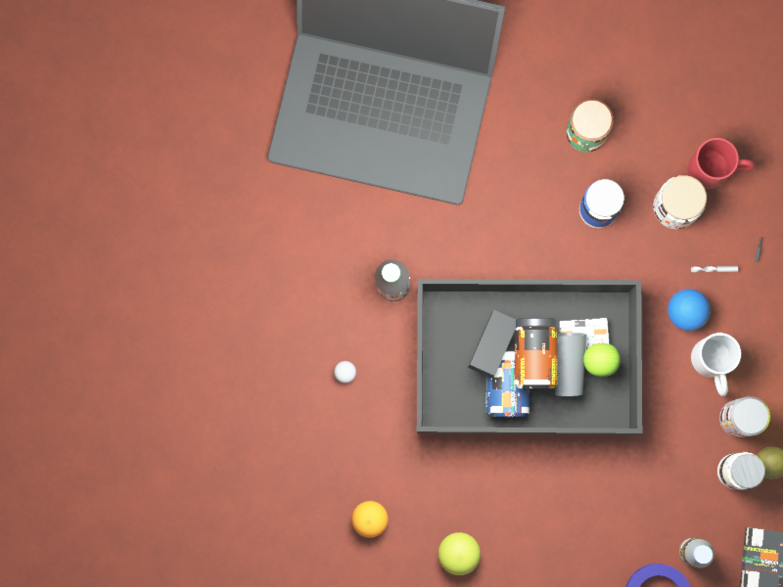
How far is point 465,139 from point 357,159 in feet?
0.643

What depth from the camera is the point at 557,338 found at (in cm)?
285.2

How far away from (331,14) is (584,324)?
702 mm

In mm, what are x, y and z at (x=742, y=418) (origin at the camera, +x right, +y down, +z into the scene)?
(590, 210, 2830)

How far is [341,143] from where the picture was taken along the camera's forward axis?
3013 mm

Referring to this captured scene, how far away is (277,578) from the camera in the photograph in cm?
294.3

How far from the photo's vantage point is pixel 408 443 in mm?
2963

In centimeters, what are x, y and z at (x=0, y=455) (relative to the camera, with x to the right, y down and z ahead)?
(-69.2, 28.7, 298.0)

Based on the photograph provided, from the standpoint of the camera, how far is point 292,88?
3.027 m

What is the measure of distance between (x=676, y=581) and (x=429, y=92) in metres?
0.964

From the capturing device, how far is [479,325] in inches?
117.30

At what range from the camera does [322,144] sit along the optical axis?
301.4cm

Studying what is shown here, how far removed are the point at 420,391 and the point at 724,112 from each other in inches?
29.61

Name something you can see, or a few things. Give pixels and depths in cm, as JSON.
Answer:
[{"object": "mug", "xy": [716, 162], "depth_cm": 299.9}]

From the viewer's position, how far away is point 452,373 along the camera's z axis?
2971 millimetres
